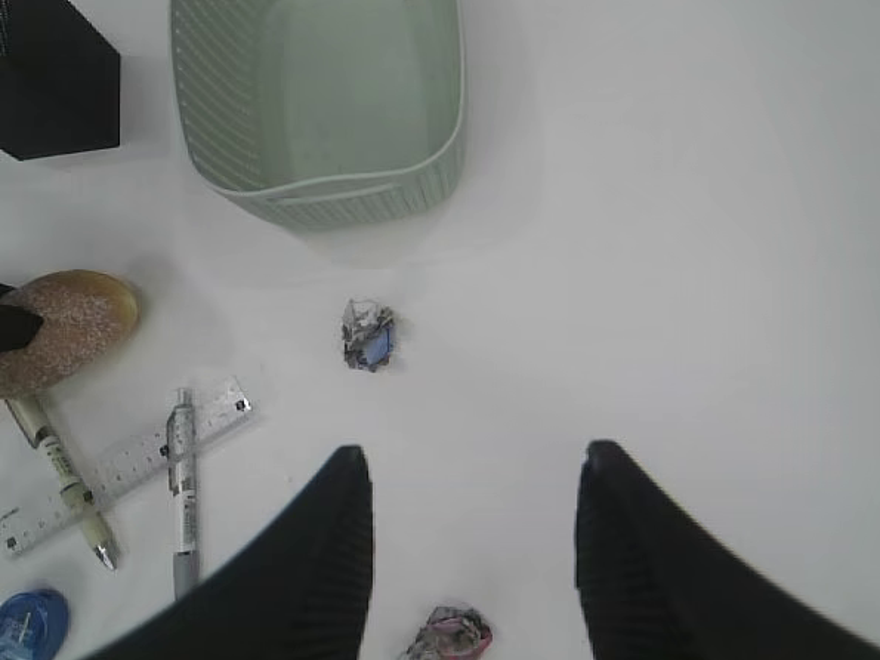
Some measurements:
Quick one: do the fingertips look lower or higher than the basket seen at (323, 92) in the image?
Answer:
lower
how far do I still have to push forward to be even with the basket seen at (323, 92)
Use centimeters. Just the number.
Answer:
40.6
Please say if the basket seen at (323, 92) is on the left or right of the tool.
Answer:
left
